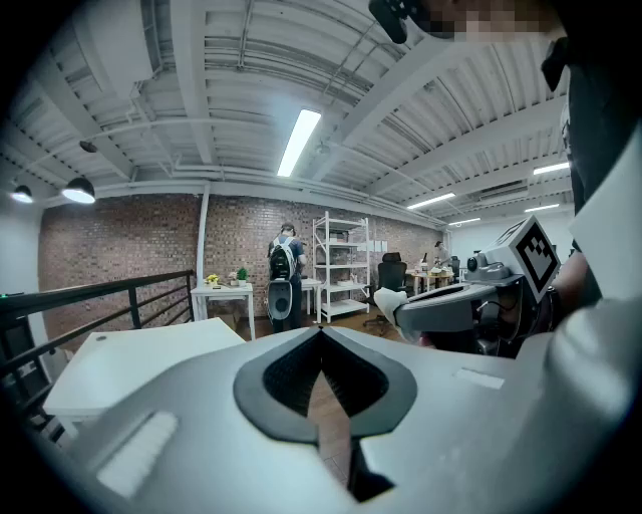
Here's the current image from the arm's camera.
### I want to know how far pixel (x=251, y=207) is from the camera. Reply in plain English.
Pixel (x=251, y=207) lies at roughly 270.7 centimeters from the camera.

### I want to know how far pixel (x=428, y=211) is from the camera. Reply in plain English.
Pixel (x=428, y=211) lies at roughly 514.6 centimeters from the camera.

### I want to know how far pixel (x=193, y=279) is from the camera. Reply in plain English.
Pixel (x=193, y=279) lies at roughly 218.6 centimeters from the camera.

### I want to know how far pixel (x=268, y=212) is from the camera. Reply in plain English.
Pixel (x=268, y=212) lies at roughly 285.3 centimeters from the camera.

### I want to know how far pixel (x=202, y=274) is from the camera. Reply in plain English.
Pixel (x=202, y=274) lies at roughly 216.9 centimeters from the camera.

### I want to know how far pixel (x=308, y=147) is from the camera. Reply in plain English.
Pixel (x=308, y=147) lies at roughly 227.2 centimeters from the camera.

